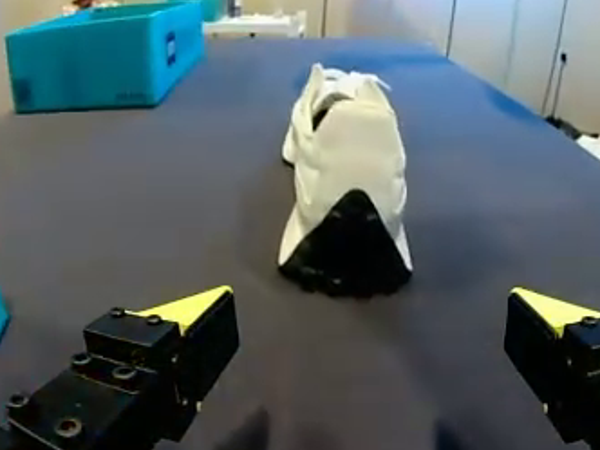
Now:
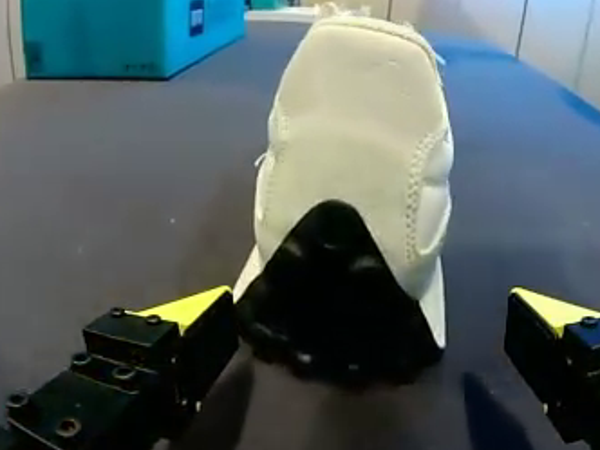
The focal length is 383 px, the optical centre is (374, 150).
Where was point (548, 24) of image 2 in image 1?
[477, 18]
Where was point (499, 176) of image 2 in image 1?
[435, 167]
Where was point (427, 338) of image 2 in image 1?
[403, 264]
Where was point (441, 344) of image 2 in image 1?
[411, 269]
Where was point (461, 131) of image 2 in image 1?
[404, 134]
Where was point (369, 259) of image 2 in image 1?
[375, 215]
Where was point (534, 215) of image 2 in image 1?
[462, 193]
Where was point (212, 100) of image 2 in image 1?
[203, 124]
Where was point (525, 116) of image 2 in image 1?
[454, 117]
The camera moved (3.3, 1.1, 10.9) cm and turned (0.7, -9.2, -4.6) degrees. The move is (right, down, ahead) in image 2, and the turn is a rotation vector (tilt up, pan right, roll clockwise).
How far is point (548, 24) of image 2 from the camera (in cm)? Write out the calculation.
Match in image 1: (477, 18)
Lens distortion: too large to triangulate
Estimated depth ≈ 202.7 cm
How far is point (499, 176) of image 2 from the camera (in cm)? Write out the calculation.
Match in image 1: (435, 167)
Lens distortion: small
Corrected for the turn = (435, 167) rotated by (-0.7, 9.2, 4.6) degrees = (498, 180)
Shift in y = 180 - 176 = 4 px, too small to triangulate
Estimated depth ≈ 29.9 cm
